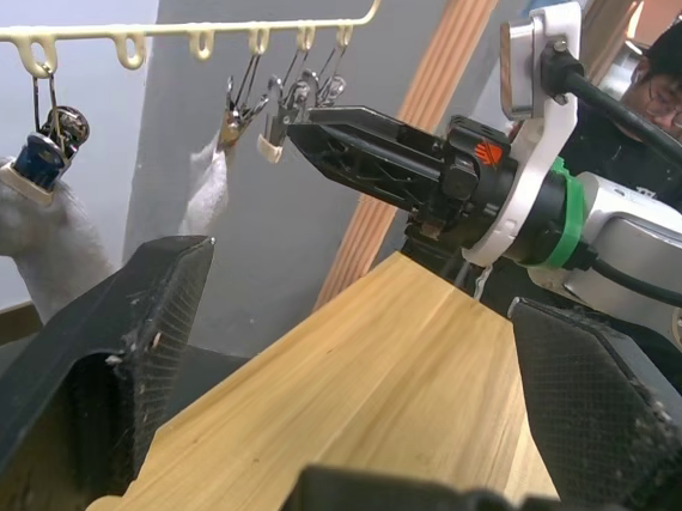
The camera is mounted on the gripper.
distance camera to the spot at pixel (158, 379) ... 6.9 cm
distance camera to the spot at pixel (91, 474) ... 6.4 cm
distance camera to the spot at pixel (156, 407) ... 7.0 cm
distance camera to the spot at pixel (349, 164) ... 19.5 cm
